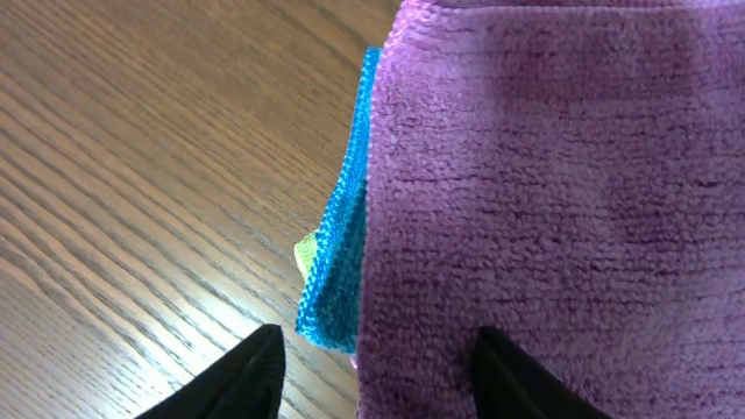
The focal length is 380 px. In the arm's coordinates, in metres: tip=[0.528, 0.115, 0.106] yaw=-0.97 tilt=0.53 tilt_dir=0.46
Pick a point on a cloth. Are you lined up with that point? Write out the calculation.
Cloth: at (557, 156)
Where the gripper would land: (372, 343)
Offset right in the picture ≈ 0.050 m
Offset up in the picture ≈ 0.048 m
Picture right, in the arm's axes = (cos(yaw), sin(yaw)) = (cos(-0.97), sin(-0.97)) = (0.565, -0.825)
Picture up, in the arm's axes = (-sin(yaw), cos(yaw)) = (0.825, 0.565)
Move = offset right · picture right + offset up · picture up = 0.050 · (0.565, -0.825) + 0.048 · (0.825, 0.565) = (0.068, -0.014) m
Goal = tip + move = (0.528, 0.115) + (0.068, -0.014) = (0.596, 0.101) m
Distance to move = √(0.068² + (-0.014)²) = 0.069 m
Lined up (within 0.02 m)? 0.069 ≥ 0.02, so no
